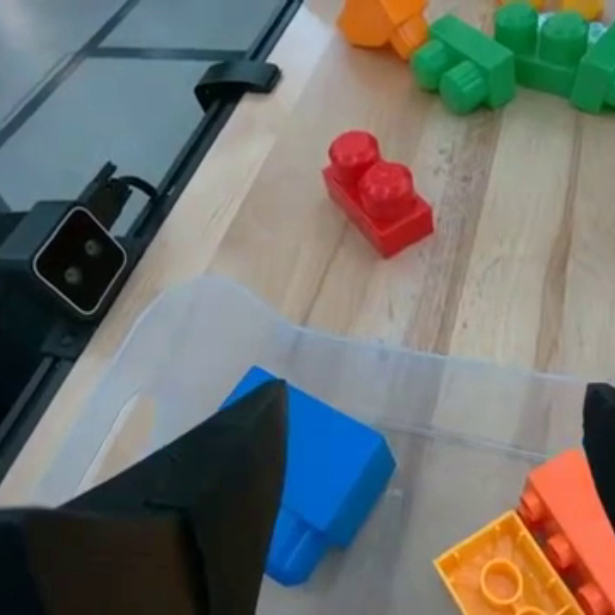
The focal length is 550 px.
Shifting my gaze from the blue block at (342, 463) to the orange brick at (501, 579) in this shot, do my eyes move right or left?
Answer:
Right.
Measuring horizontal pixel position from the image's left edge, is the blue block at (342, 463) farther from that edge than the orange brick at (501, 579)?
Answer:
No.
